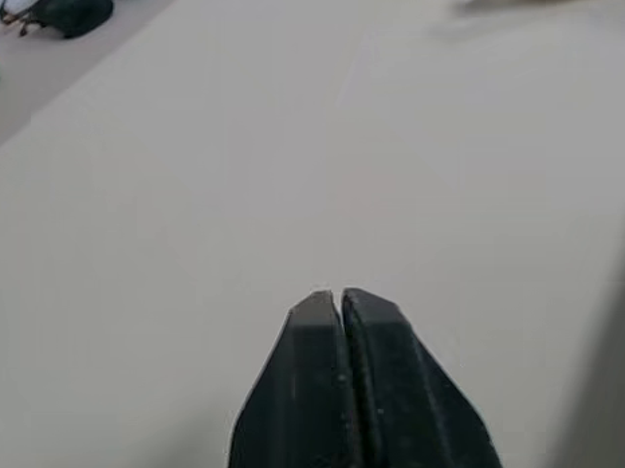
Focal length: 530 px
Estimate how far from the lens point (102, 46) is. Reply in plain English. It's roughly 43.0 cm from the lens.
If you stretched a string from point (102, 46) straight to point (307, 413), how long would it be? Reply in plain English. About 44.1 cm.
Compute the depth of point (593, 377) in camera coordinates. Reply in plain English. Close to 16.1 cm.
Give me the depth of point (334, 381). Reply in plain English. 6.7 cm.
